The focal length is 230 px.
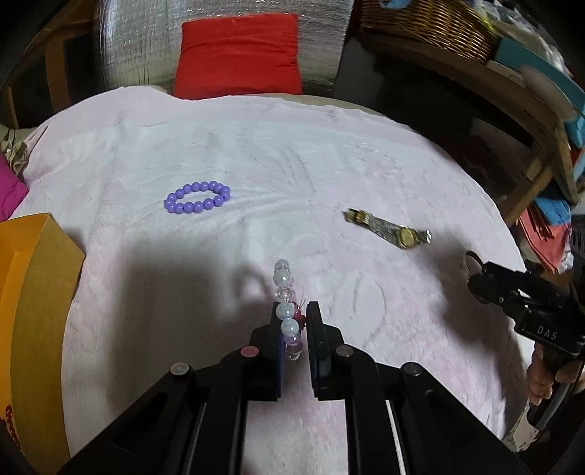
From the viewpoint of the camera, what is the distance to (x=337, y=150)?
28.3cm

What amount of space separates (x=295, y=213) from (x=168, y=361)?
0.156 m

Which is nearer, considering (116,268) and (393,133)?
(116,268)

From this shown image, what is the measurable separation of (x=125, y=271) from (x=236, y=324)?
0.333 ft

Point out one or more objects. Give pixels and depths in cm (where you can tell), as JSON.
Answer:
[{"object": "wicker basket", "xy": [427, 22]}, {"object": "orange box", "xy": [33, 292]}, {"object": "pearl bead bracelet", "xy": [284, 309]}, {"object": "red cushion", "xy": [238, 54]}, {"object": "pink textured cloth", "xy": [292, 145], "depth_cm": 27.4}, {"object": "purple bead bracelet", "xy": [197, 197]}]

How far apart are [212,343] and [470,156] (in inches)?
33.76

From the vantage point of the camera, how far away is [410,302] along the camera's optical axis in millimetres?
164

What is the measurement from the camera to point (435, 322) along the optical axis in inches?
6.12

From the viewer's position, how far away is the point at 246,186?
0.213m

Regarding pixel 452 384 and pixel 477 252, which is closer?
pixel 452 384

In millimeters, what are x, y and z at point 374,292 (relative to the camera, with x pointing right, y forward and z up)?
(64, 165, -32)

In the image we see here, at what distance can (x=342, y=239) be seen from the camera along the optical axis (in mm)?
189

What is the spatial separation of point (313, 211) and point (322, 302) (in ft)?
0.287

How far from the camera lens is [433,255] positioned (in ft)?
0.656

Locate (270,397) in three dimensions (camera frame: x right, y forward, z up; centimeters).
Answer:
(-0.7, 6.1, -4.7)

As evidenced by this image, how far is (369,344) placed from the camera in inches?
5.50

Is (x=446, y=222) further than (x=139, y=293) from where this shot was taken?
Yes

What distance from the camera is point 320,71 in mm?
692
